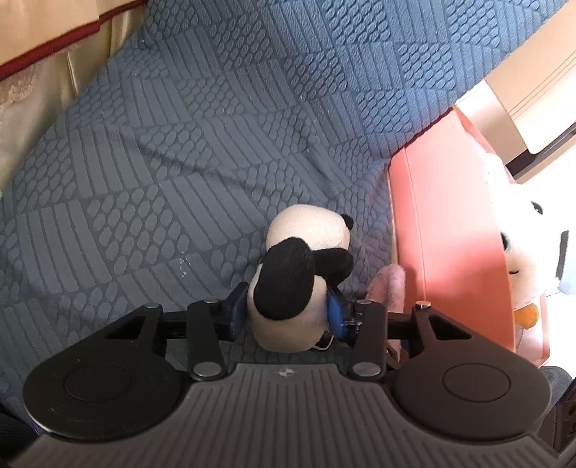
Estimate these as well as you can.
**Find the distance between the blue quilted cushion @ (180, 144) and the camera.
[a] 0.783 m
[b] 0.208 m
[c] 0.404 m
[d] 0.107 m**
b

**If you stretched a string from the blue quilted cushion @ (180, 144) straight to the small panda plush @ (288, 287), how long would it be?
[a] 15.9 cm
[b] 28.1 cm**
a

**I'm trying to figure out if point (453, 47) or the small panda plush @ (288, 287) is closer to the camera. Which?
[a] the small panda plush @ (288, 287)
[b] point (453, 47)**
a

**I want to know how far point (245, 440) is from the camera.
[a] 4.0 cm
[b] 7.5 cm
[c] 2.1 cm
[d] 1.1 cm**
a

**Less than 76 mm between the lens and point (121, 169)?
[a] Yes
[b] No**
b

